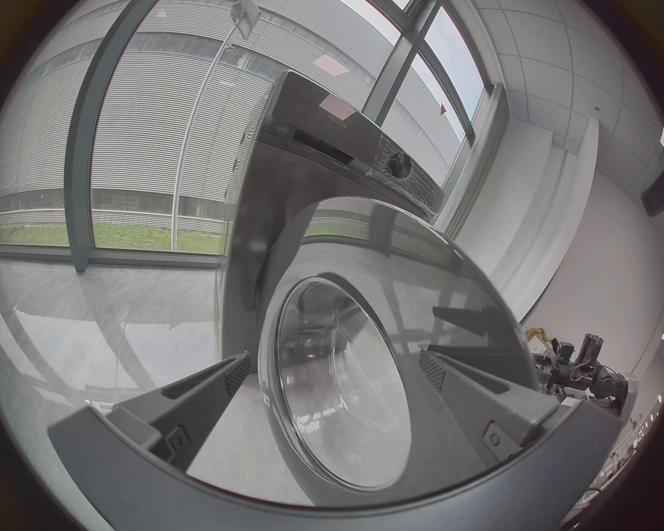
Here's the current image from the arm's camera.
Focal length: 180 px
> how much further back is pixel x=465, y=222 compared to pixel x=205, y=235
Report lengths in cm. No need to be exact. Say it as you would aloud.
One hundred twenty-three centimetres
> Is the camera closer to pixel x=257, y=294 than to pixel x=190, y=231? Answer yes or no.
Yes
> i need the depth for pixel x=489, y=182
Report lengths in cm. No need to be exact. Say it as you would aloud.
One hundred eighty-three centimetres
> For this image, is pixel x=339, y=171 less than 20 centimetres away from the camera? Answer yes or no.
No
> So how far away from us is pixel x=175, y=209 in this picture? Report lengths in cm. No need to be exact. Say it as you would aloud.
Seventy-four centimetres
